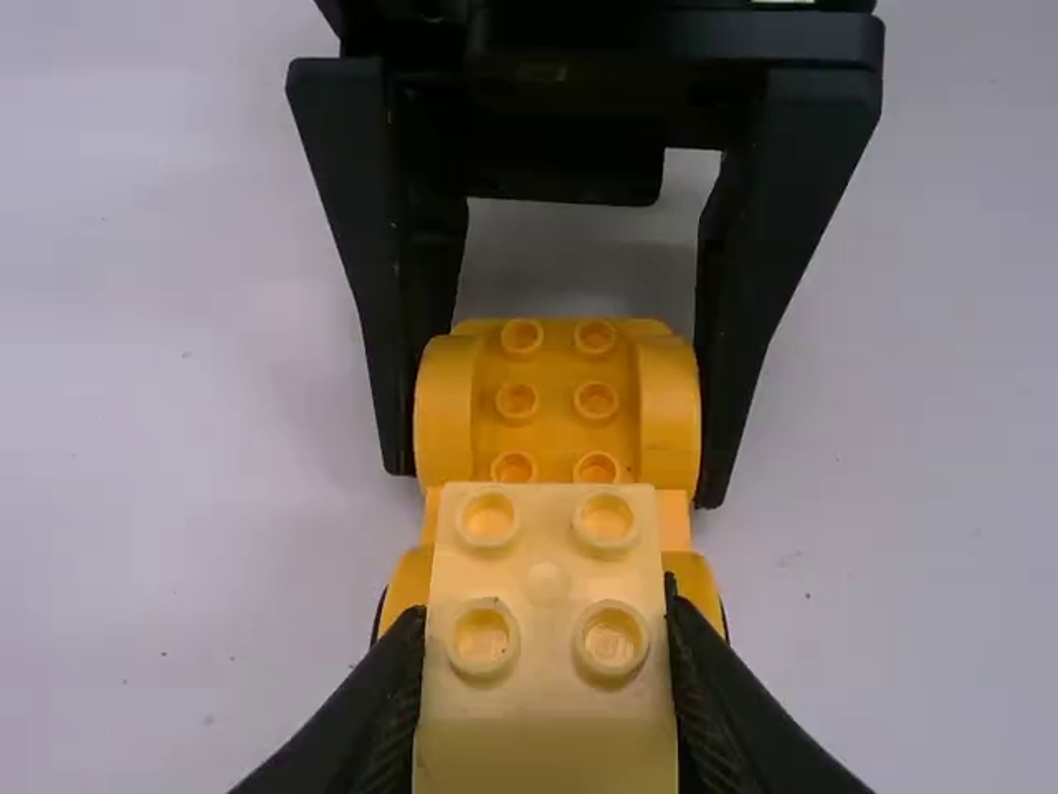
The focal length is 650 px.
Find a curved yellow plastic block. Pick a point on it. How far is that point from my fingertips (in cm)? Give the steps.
Where the fingertips would meet: at (546, 637), depth ~ 9.5 cm
Curved yellow plastic block: at (523, 401), depth ~ 13.0 cm
Forward = object depth - fingertip depth = 13.0 - 9.5 = 3.5 cm
Right of the fingertips ~ -0.5 cm
Down from the fingertips ~ -3.5 cm
Distance = sqrt(forward**2 + right**2 + down**2) = sqrt(3.5**2 + (-0.5)**2 + (-3.5)**2) = 5.0 cm
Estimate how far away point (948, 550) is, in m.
0.140
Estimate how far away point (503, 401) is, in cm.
12.9
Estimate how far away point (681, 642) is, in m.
0.079
